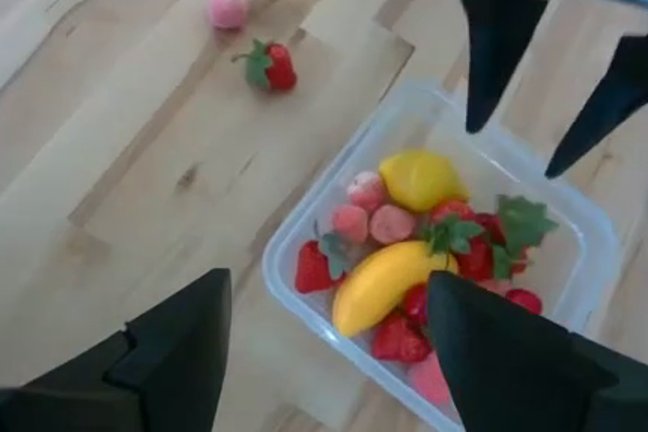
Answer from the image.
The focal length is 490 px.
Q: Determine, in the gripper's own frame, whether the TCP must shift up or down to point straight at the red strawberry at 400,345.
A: In the gripper's frame, pointing straight at the red strawberry at 400,345 requires the gripper to move down.
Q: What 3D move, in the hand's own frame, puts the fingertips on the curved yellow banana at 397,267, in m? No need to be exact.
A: It's 0.06 m to the right, 0.08 m down and 0.18 m forward in the gripper's frame.
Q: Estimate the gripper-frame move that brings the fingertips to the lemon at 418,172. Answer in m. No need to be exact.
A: The TCP reaches the lemon at 418,172 after a tool-frame translation of 0.08 m to the right, 0.03 m down and 0.21 m forward.
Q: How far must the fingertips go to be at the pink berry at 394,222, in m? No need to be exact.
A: It's 0.22 m.
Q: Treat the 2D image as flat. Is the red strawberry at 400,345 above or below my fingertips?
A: The red strawberry at 400,345 appears below the fingertips in the 2D image.
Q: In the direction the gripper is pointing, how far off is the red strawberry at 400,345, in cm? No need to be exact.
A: Looks like 15 cm.
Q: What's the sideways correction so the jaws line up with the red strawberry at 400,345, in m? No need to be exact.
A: Best guess: 0.06 m to the right.
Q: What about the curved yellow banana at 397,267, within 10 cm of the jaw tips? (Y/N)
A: N.
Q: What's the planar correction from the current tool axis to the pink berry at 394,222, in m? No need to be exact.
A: The sideways and vertical offset from the gripper's axis to the pink berry at 394,222 is 0.06 m to the right and 0.06 m down.
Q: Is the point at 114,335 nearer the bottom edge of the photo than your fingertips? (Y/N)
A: Y.
